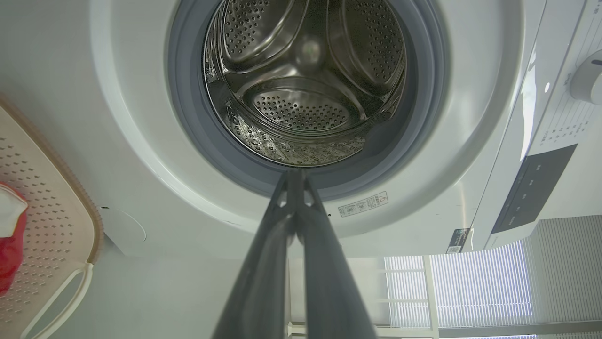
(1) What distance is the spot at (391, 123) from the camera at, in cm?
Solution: I'd estimate 34.7 centimeters.
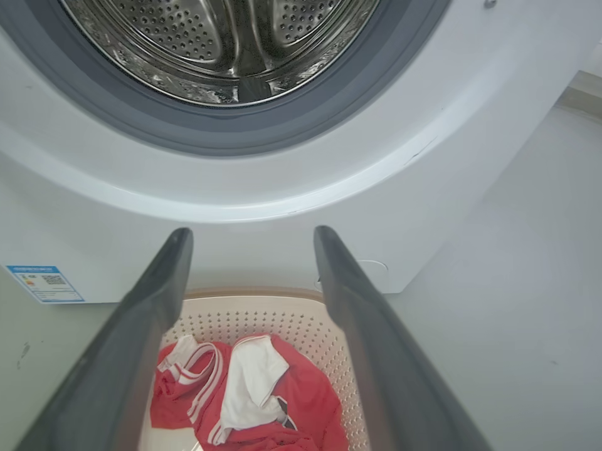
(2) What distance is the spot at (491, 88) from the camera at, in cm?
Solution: I'd estimate 28.0 centimeters.
